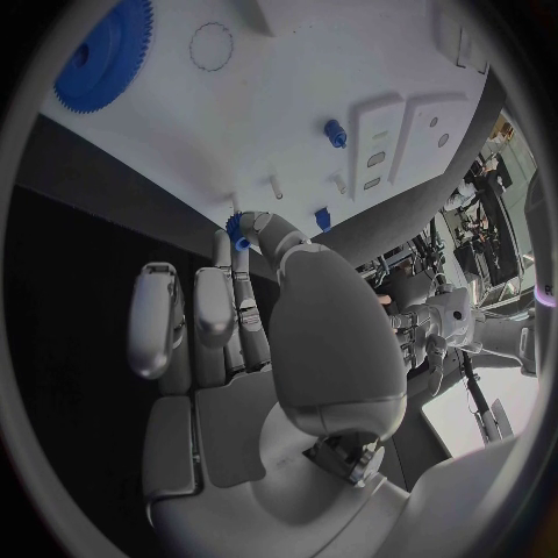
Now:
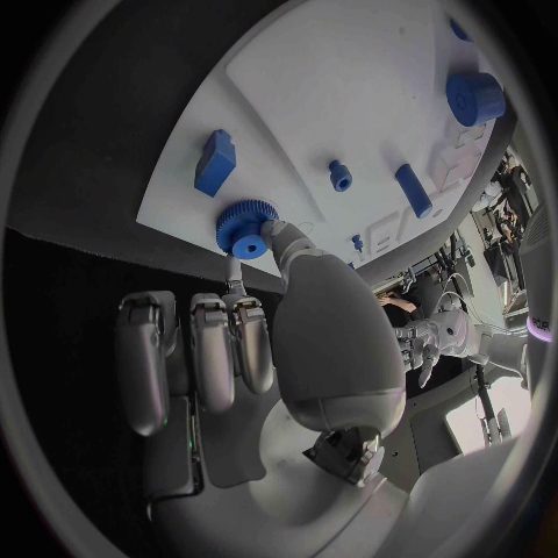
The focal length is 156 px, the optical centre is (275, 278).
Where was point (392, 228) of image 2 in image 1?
[390, 129]
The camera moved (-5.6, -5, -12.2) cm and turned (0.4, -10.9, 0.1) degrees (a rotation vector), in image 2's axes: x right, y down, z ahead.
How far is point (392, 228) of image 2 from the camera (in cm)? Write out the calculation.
In image 1: (390, 129)
Lens distortion: too large to triangulate
Depth by eye ≈ 19.8 cm
